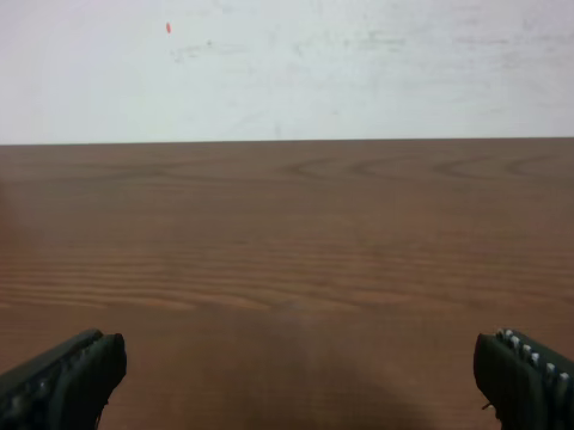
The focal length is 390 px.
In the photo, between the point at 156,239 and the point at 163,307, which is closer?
the point at 163,307

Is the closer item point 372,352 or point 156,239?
point 372,352

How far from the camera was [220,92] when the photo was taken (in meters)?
0.580

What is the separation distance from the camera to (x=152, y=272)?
1.196ft

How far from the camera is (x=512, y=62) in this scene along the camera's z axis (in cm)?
52.8

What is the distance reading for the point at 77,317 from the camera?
32.4 centimetres

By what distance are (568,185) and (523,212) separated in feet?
0.321

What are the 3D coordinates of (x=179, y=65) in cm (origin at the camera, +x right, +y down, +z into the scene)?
(-15.3, -21.5, 56.2)

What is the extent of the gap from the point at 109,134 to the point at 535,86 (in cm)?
65.0

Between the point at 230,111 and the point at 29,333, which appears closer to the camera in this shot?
the point at 29,333

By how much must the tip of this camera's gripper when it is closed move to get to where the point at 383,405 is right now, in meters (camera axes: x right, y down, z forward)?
(0.059, 0.088, 0.150)

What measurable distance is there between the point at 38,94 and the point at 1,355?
17.78 inches

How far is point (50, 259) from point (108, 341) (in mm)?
352

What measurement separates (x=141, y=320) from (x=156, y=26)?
41.3 centimetres

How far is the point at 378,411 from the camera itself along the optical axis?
242mm

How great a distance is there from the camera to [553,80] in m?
0.537

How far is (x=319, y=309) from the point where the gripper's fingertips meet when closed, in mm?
225

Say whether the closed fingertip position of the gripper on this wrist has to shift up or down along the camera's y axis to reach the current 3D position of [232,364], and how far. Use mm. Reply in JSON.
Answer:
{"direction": "down", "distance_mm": 73}

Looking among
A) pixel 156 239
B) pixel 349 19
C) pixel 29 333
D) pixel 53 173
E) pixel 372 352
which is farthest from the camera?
pixel 53 173

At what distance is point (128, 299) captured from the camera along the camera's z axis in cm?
33.8

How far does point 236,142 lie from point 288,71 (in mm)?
135

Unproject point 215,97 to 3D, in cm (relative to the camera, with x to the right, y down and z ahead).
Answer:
(-10.6, -17.6, 58.4)

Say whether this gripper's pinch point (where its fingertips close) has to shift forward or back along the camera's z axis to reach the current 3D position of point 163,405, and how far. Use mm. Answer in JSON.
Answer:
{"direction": "forward", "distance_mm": 159}

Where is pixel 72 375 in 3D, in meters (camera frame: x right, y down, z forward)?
(-0.042, 0.032, 0.077)

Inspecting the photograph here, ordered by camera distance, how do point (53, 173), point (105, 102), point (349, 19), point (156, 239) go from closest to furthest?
1. point (156, 239)
2. point (349, 19)
3. point (53, 173)
4. point (105, 102)

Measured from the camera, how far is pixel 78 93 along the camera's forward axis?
23.46 inches

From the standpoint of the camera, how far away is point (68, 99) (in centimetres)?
60.2
